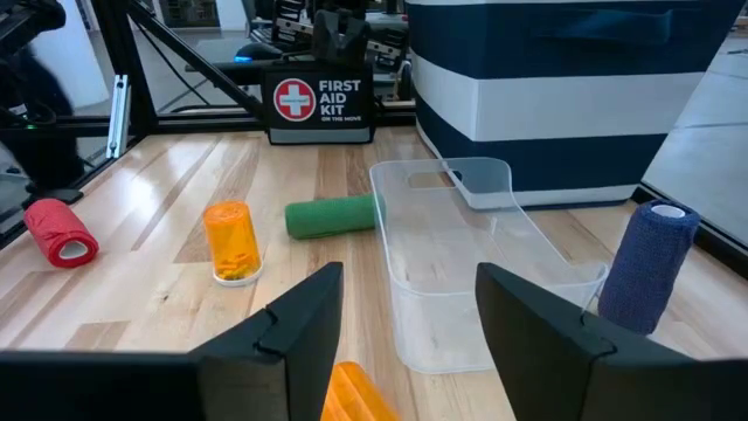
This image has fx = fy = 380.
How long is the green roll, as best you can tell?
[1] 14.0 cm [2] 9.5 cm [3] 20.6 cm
[2] 9.5 cm
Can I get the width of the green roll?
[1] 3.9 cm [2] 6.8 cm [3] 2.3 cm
[1] 3.9 cm
